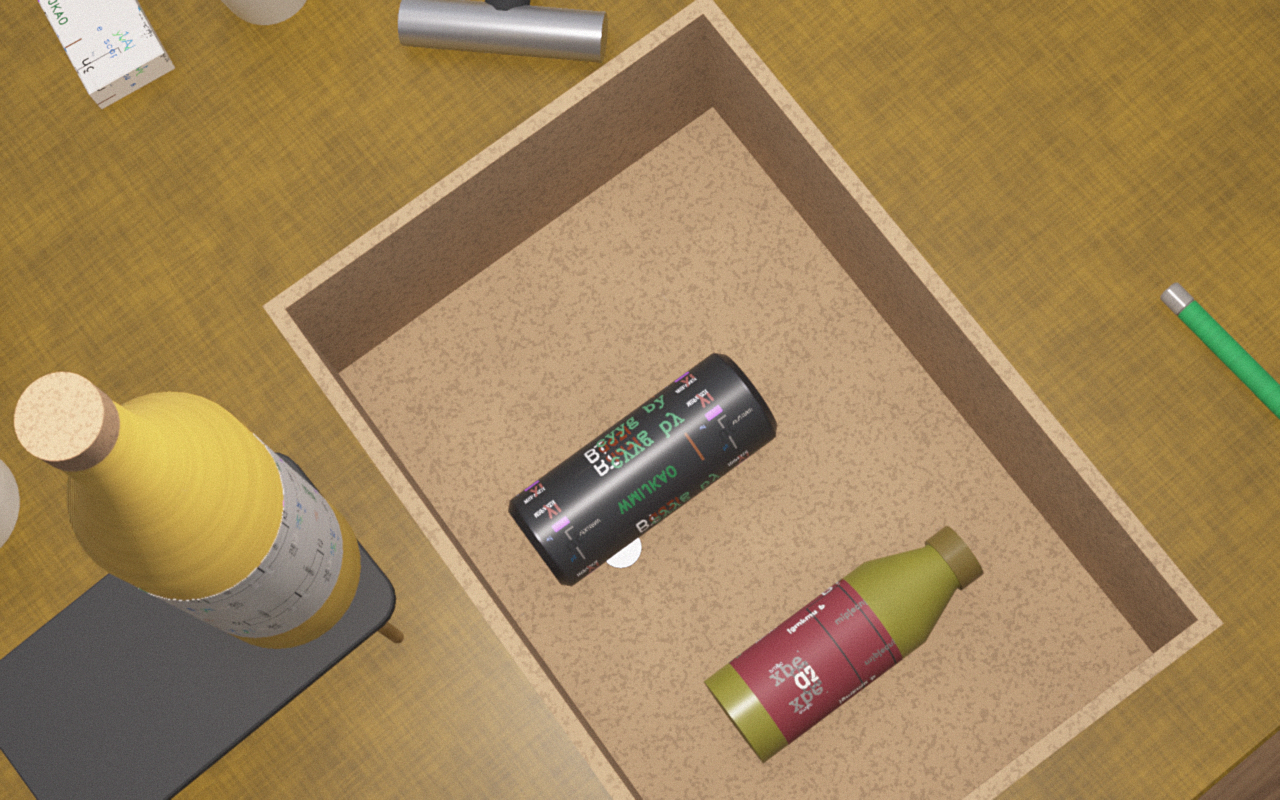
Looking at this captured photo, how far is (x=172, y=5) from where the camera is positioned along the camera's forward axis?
1.138 m

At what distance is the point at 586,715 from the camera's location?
3.352 ft

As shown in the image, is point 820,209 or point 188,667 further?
point 820,209

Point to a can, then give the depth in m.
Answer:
(643,468), 0.997 m

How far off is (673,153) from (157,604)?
35.8 centimetres

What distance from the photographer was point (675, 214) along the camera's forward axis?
1083mm

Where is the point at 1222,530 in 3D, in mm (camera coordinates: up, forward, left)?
(-65, 1024, -291)

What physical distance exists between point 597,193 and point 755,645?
261 mm

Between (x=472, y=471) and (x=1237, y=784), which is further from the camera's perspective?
(x=1237, y=784)

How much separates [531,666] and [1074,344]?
0.340 meters

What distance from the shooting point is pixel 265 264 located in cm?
109.6

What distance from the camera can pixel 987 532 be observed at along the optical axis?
3.377ft

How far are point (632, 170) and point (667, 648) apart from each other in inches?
10.07

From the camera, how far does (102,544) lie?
0.761 metres

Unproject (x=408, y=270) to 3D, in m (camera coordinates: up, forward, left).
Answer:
(0.064, 1.018, 0.115)

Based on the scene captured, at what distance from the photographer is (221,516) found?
764 millimetres

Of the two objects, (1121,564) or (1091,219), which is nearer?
(1121,564)

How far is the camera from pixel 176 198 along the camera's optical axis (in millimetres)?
1110
